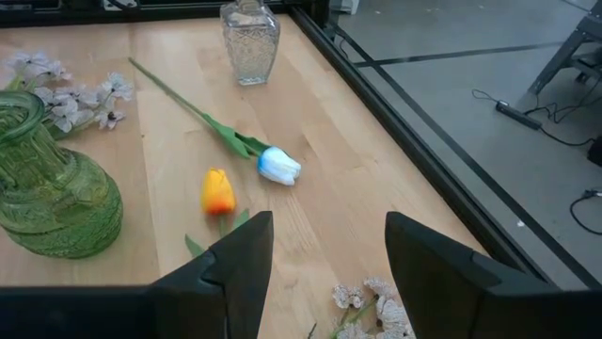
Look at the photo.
After a vertical flip (top swapped with bottom), which half of the image would the green vase at pixel (47, 188) be in, right or left?
[A] left
[B] right
A
Does dragging the green vase at pixel (47, 188) leftward take it away from the middle of the image?
[A] yes
[B] no
A
A shout from the camera bounces off each object. Which of the green vase at pixel (47, 188) or the white tulip at pixel (278, 165) sends its echo back slower?
[A] the green vase
[B] the white tulip
B
Adding atmospheric haze in post, where far objects fade toward gray, which of the green vase at pixel (47, 188) or the white tulip at pixel (278, 165) would keep more of its original color?
[A] the white tulip
[B] the green vase
B
